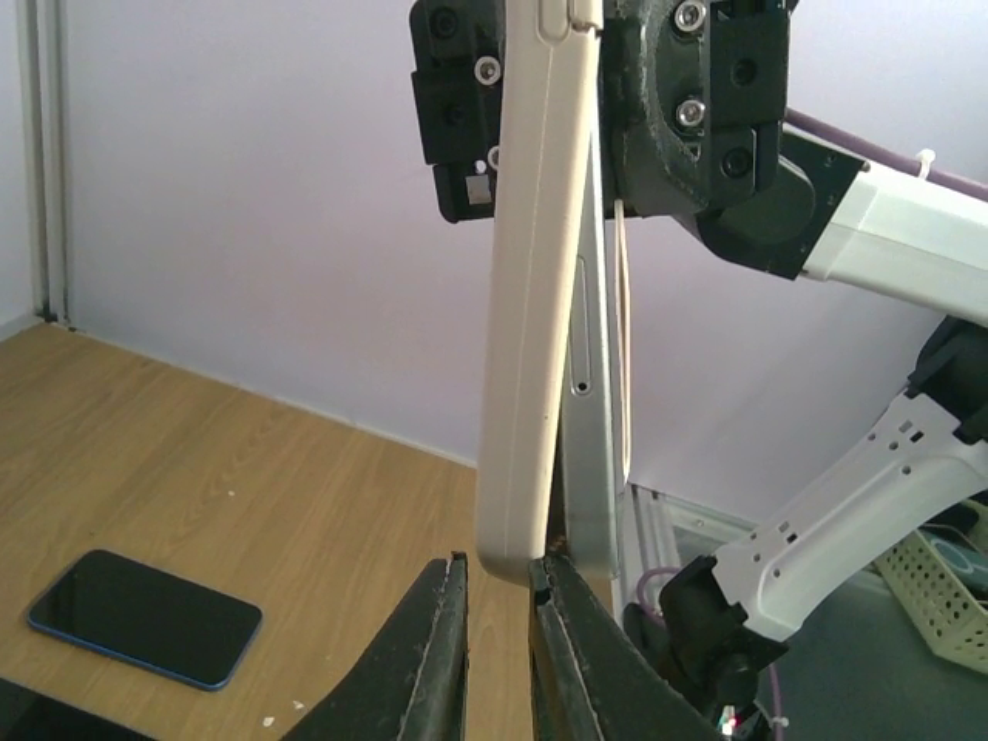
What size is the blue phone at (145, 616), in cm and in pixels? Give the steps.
Actual size ~ 14.6 cm
Edges: (54, 583), (242, 652)
Apparent size = sqrt((242 - 54)**2 + (652 - 583)**2) = 200 px
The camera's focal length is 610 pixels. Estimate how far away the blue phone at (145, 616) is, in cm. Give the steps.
Distance from the camera = focal length * actual size / apparent size = 610 * 14.6 / 200 = 44.5 cm
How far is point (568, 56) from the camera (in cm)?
7.5
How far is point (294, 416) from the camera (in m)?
0.702
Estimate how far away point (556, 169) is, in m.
0.078
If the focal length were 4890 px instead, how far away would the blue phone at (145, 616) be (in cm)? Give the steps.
Distance from the camera = focal length * actual size / apparent size = 4890 * 14.6 / 200 = 357.0 cm
